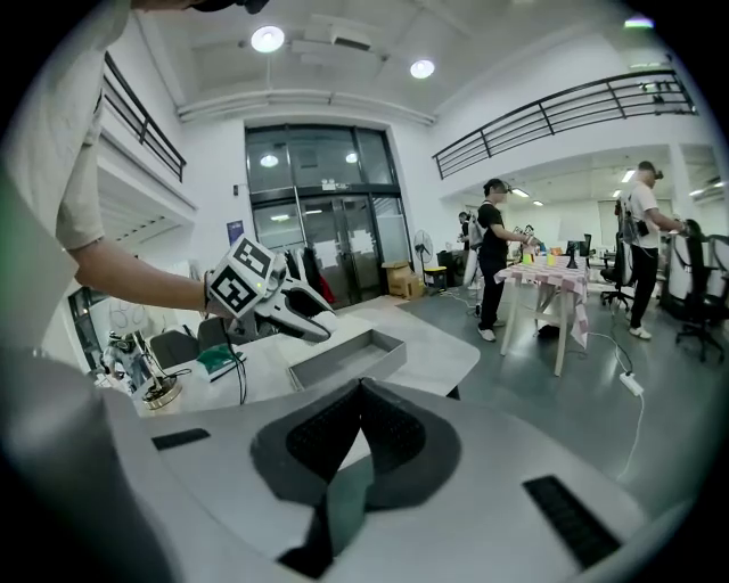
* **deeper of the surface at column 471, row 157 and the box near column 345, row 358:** The surface at column 471, row 157
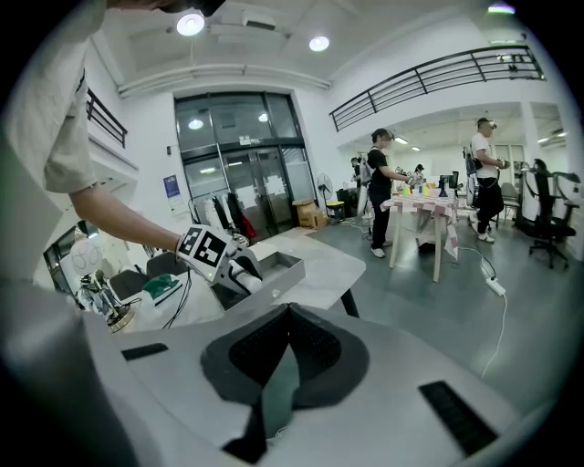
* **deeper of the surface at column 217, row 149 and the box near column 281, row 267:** The surface at column 217, row 149
